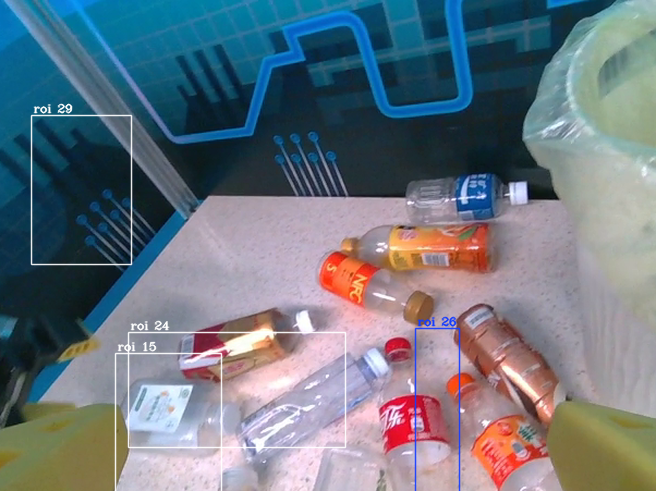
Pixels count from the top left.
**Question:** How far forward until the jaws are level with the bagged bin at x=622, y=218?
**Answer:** 117 millimetres.

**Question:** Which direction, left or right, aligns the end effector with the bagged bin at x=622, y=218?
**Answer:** Right.

